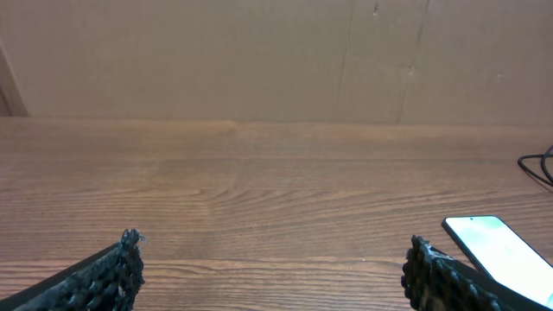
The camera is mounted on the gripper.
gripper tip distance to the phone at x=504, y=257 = 334 millimeters
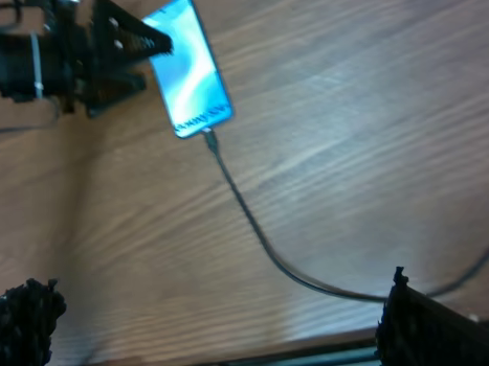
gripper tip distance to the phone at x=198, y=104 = 325 millimeters
